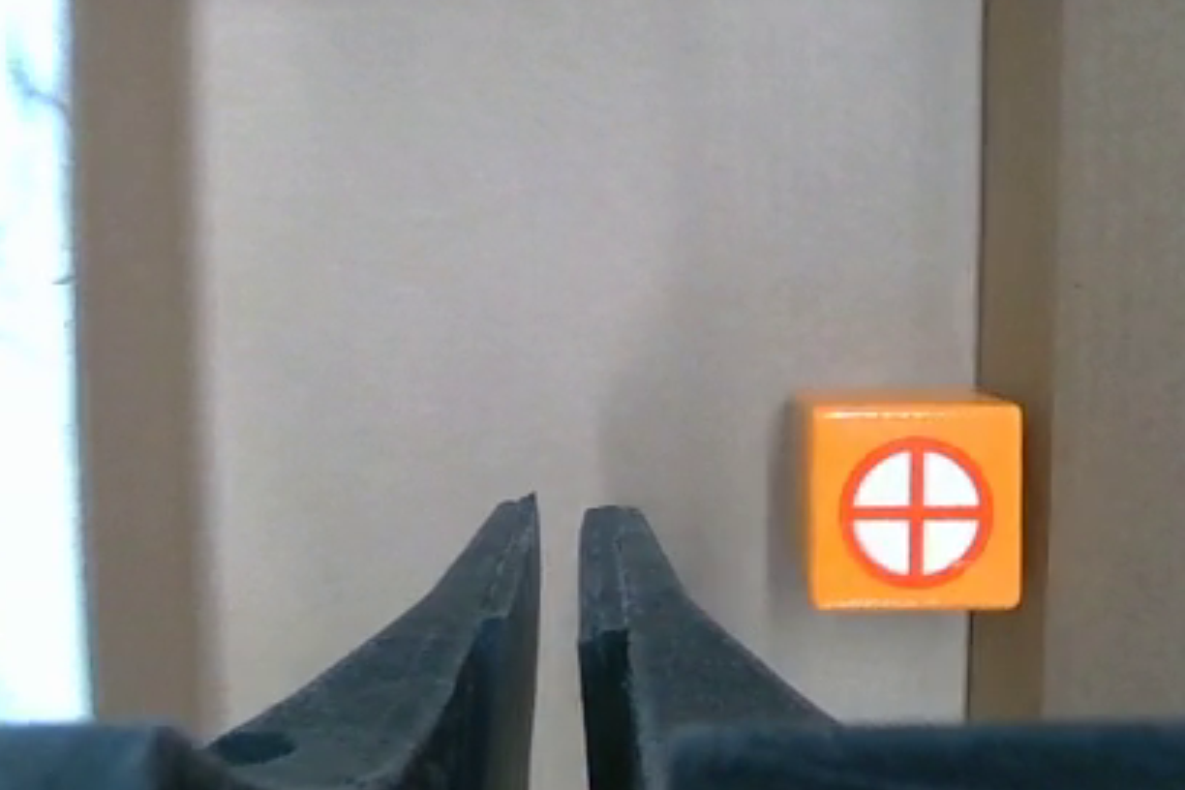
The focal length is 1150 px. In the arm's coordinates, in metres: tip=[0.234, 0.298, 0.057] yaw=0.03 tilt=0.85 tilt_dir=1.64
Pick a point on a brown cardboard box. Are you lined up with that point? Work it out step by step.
Brown cardboard box: pixel (535, 129)
Spot straight below the gripper: (581, 487)
Error right in the picture ≈ -0.006 m
Error up in the picture ≈ 0.058 m
Picture right, in the arm's axes = (cos(yaw), sin(yaw)) = (cos(0.03), sin(0.03)) = (1.000, 0.030)
Picture up, in the arm's axes = (-sin(yaw), cos(yaw)) = (-0.030, 1.000)
Move = error right * picture right + error up * picture up = -0.006 * (1.000, 0.030) + 0.058 * (-0.030, 1.000) = (-0.008, 0.058) m
Target = tip + move = (0.234, 0.298) + (-0.008, 0.058) = (0.226, 0.356) m
Length of the move = sqrt((-0.008)^2 + 0.058^2) = 0.059 m
Lined up (within 0.02 m)? 0.059 >= 0.02, so no
